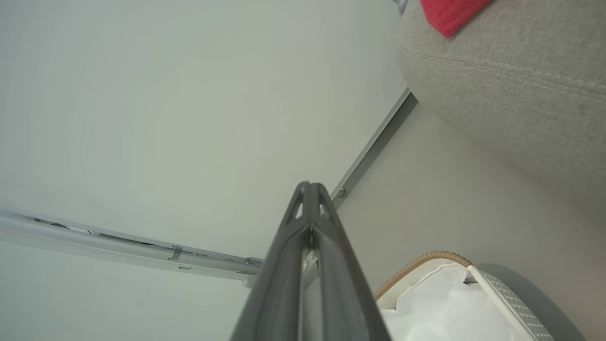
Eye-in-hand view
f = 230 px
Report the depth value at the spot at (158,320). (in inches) 23.2 inches
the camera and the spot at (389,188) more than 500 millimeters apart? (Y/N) Y
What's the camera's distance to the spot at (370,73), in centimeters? 61.8 centimeters
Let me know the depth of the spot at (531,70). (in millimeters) 160 millimeters
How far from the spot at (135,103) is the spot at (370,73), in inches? 23.8 inches
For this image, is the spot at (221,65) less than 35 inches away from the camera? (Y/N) Y
